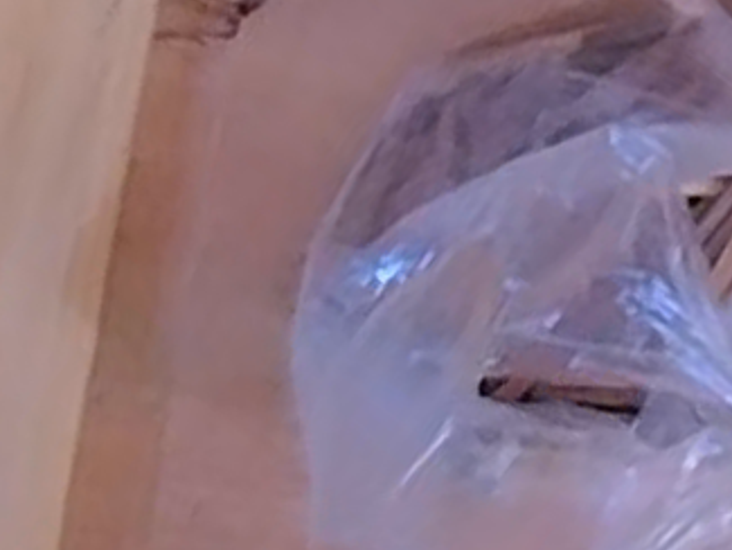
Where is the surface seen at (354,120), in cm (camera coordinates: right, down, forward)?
(-0.4, -5.3, 51.4)

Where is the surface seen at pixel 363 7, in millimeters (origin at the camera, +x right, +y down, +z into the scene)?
(0, -94, 521)

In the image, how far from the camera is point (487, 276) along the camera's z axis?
1.283 feet

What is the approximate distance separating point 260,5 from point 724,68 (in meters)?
0.164

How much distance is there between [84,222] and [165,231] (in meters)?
0.028

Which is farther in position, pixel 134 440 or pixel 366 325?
pixel 134 440

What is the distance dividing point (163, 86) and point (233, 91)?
26mm

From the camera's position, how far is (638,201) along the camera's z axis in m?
0.364

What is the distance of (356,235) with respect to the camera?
47.4 centimetres

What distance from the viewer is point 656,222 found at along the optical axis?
1.180 feet

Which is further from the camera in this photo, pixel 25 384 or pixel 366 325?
pixel 25 384

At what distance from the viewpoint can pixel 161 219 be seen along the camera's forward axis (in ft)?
1.688

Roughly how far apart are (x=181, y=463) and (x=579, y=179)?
0.608 feet

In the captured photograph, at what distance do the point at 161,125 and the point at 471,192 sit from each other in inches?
5.76

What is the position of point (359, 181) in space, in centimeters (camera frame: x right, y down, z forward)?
(-0.2, -3.1, 49.0)

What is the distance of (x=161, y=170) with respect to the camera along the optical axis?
0.518 metres

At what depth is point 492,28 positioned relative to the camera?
513mm

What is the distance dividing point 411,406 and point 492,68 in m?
0.151

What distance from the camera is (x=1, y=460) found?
498 millimetres

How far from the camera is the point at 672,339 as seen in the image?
356 millimetres
